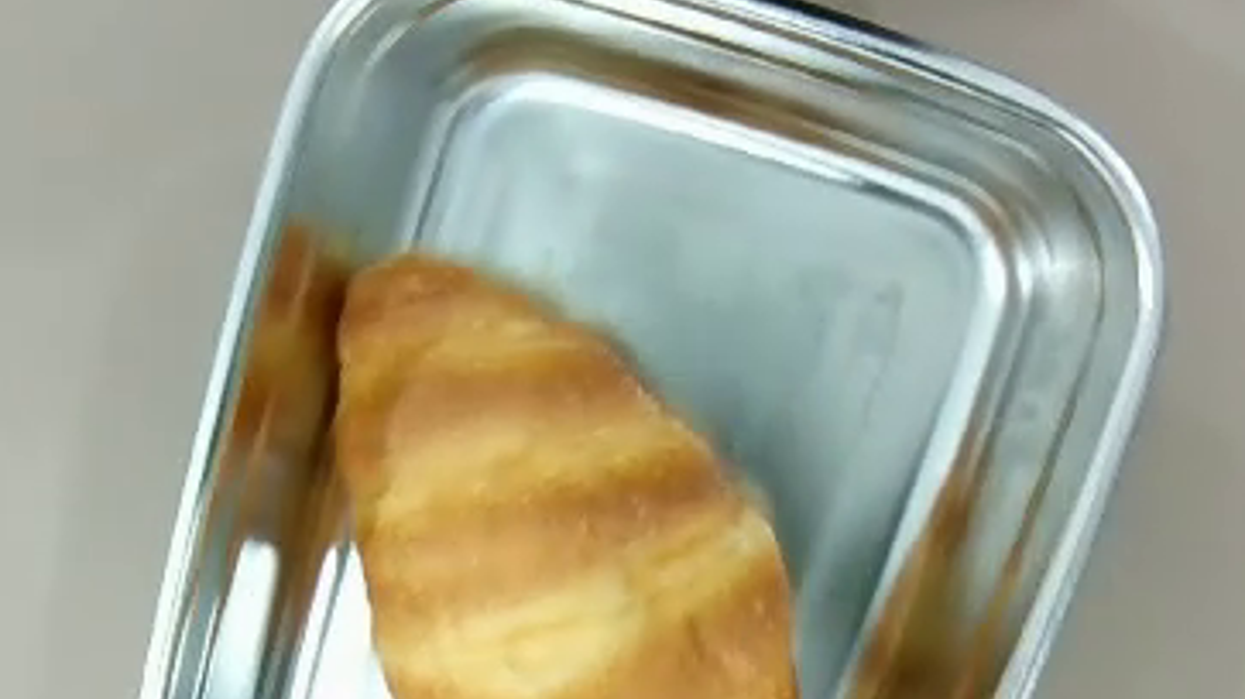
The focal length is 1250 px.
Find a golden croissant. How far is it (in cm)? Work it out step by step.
Position in the image: (564, 628)
Opposite edges: (391, 698), (776, 544)
Size in pixels = √((776 − 391)² + (698 − 544)²) = 415 px
Actual size ≈ 6.5 cm
Depth = focal length × actual size / size in pixels = 1250 × 6.5 / 415 = 19.6 cm
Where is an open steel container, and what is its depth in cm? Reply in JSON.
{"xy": [1078, 217], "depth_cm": 16.6}
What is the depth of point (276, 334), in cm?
18.3
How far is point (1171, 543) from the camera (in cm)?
21.4
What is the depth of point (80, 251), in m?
0.230
